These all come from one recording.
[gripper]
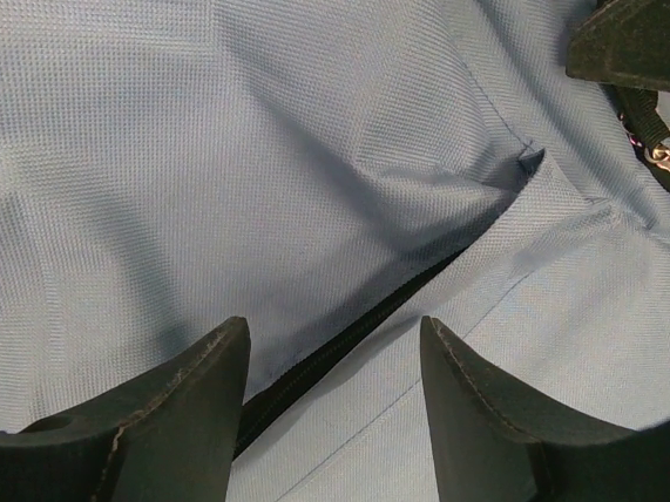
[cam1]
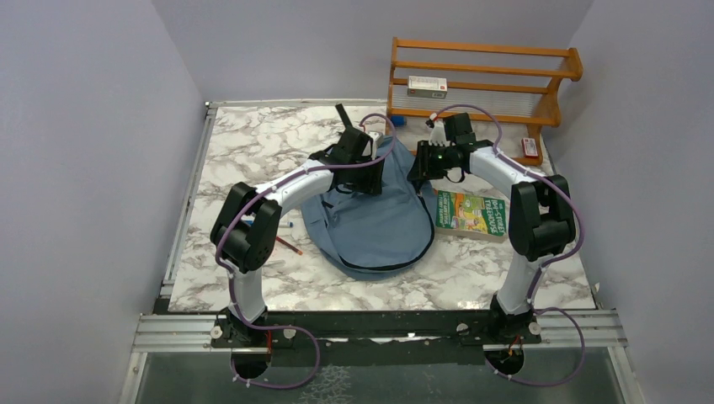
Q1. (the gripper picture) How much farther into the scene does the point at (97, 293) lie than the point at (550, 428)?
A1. About 8.3 centimetres

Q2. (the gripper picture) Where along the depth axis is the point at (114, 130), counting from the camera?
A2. About 14.4 centimetres

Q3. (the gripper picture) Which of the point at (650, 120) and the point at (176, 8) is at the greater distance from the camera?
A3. The point at (650, 120)

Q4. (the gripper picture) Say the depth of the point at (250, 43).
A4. About 13.4 centimetres

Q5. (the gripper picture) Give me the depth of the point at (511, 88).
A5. About 15.4 centimetres

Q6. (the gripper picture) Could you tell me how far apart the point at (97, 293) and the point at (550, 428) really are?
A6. About 12.9 centimetres

